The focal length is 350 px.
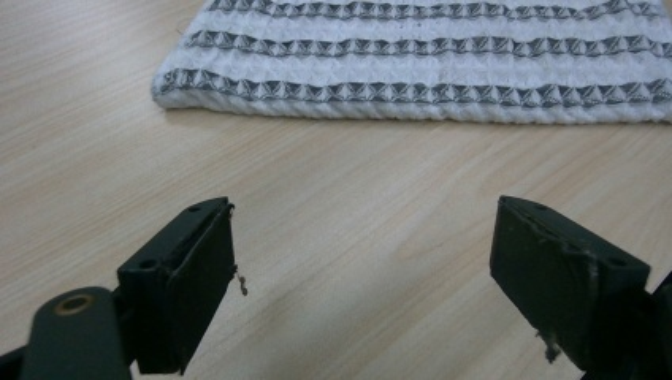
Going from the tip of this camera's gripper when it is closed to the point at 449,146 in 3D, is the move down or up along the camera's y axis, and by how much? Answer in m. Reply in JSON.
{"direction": "up", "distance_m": 0.028}

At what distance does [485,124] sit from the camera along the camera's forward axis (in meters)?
0.165

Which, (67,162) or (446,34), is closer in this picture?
(67,162)

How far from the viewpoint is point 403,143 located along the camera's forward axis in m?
0.158

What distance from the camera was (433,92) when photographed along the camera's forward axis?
0.167m

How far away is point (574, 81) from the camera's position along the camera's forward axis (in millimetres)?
169

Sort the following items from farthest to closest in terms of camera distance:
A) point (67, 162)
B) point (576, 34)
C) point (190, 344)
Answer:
point (576, 34), point (67, 162), point (190, 344)

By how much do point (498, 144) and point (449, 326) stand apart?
0.285ft

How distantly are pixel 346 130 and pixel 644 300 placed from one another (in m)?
0.123

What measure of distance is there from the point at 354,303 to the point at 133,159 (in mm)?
115

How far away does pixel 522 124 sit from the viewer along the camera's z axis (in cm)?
16.6

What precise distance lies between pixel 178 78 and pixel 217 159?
0.049 m

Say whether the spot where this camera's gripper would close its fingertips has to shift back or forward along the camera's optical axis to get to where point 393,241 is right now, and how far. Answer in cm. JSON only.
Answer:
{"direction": "forward", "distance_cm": 2.0}

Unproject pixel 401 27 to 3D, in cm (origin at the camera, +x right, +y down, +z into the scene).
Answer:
(3.7, -9.3, 19.5)

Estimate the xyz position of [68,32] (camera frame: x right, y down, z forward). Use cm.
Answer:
(-15.5, -9.2, 19.8)

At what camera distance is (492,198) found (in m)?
0.144

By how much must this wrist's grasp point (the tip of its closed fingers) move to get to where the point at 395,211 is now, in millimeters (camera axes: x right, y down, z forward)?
(15, 1, 27)

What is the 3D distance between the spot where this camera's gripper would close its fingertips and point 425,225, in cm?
3.6

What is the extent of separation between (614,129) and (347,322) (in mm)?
156

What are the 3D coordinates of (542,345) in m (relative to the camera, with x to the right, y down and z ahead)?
(0.070, 0.053, 0.115)

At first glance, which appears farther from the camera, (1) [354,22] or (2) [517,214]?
(1) [354,22]

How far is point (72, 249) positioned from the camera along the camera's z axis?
5.15 inches

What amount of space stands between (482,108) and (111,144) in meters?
0.174

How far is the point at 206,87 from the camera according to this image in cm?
16.6

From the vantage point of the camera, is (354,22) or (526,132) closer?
(526,132)

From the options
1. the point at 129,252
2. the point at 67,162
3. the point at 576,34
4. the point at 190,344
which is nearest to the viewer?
the point at 190,344

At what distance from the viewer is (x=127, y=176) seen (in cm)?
14.8
